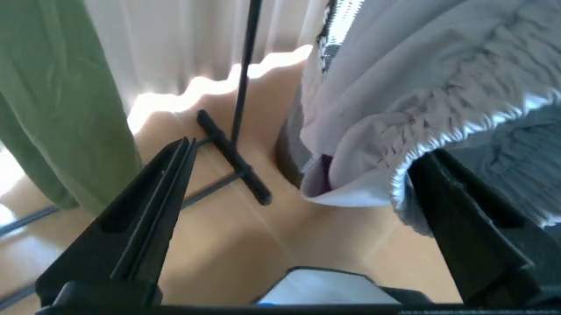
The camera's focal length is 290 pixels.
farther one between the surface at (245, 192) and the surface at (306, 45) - the surface at (306, 45)
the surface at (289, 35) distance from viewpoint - 100.9 cm
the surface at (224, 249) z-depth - 75.2 cm
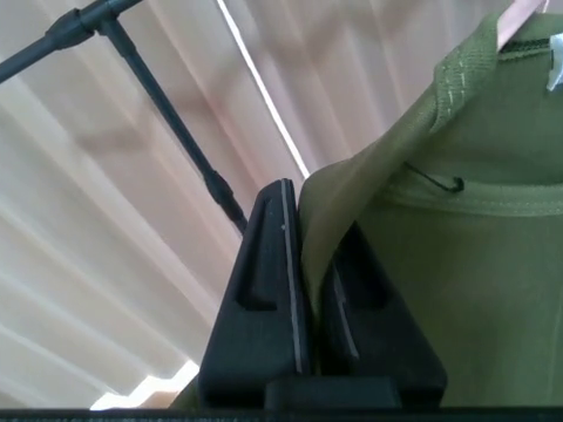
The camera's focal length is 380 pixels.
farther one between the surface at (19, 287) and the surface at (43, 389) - the surface at (43, 389)
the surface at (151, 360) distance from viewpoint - 119.4 cm
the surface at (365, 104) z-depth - 77.8 cm
